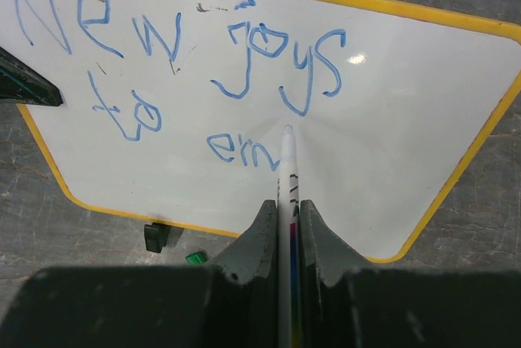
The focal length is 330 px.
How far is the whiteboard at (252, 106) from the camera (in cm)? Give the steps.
Actual size ≈ 27.8 cm
Edge pixels: (33, 69), (478, 146)
Size in the image = √((478 - 33)² + (146 - 69)²) = 452 px
Depth = focal length × actual size / size in the image = 330 × 27.8 / 452 = 20.3 cm
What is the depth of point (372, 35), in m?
0.162
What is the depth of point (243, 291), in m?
0.048
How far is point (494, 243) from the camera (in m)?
0.323
